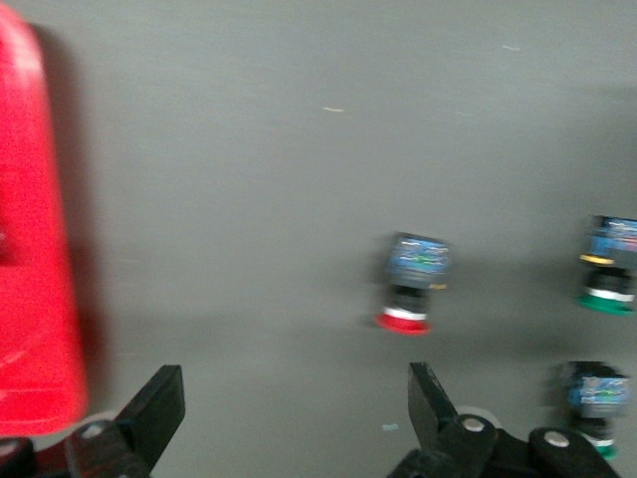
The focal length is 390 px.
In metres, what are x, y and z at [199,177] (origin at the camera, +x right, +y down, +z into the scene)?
(-0.098, -0.052, 0.308)

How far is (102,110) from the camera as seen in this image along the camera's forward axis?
295mm

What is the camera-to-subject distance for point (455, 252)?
325 mm

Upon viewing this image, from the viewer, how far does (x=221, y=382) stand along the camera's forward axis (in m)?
0.348

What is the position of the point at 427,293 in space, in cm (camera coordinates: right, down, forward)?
(9.1, 4.3, 33.2)

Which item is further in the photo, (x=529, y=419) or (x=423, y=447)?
(x=529, y=419)

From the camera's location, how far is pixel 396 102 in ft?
0.979

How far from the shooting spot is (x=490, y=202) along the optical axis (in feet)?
1.039

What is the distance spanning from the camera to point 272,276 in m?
0.327

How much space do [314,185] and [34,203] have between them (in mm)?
225

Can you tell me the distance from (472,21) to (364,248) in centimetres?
19.1

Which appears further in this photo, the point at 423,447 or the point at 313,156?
the point at 313,156

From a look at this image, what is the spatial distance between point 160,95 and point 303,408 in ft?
0.961

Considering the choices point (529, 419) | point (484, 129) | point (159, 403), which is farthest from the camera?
point (529, 419)

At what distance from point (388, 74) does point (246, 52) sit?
0.109 metres

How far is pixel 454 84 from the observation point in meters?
0.296

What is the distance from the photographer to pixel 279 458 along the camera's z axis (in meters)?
0.366

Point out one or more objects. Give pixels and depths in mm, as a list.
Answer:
- red tray (35, 248): 315 mm
